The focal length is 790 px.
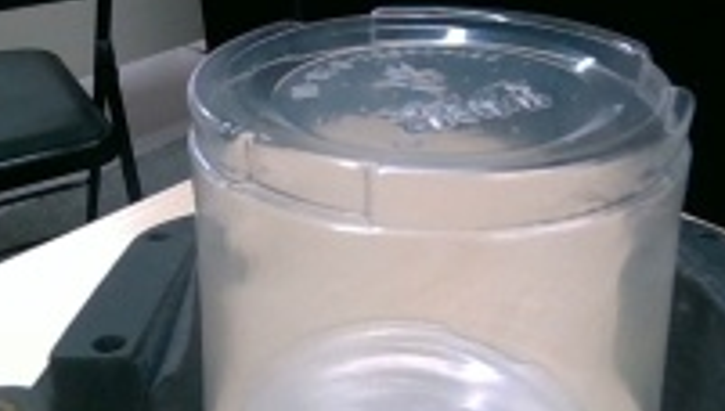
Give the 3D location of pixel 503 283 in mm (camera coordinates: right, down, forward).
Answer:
(12, 7, 68)

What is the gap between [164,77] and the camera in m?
1.816

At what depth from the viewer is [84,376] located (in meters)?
0.071

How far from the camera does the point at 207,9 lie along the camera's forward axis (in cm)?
144.6

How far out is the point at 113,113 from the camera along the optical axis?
114.3cm

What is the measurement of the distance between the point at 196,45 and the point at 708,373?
1.853m

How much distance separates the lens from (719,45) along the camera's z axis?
1.058 m

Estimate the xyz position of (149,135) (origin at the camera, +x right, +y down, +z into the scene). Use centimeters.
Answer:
(-49.3, -16.2, 181.0)

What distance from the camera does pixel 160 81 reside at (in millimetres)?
1810

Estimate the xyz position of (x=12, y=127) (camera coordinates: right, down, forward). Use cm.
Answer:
(-48.1, -10.6, 106.6)

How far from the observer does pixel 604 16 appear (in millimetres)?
1147

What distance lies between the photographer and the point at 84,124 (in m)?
1.095

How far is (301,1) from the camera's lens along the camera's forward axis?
1.564 m
